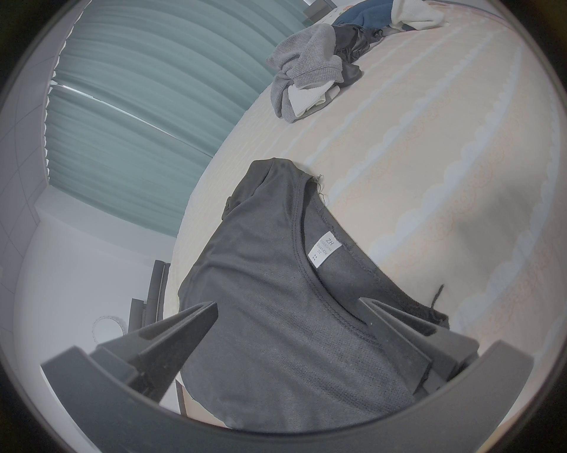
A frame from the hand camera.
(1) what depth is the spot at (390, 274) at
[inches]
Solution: Somewhere near 3.9 inches.
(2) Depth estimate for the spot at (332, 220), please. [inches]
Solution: Its depth is about 5.8 inches.
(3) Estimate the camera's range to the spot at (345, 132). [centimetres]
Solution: 17.5 centimetres.
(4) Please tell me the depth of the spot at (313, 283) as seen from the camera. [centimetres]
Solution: Looks like 13.7 centimetres.
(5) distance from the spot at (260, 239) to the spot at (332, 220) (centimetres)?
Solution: My estimate is 11.4 centimetres.
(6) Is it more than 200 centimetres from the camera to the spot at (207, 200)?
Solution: no
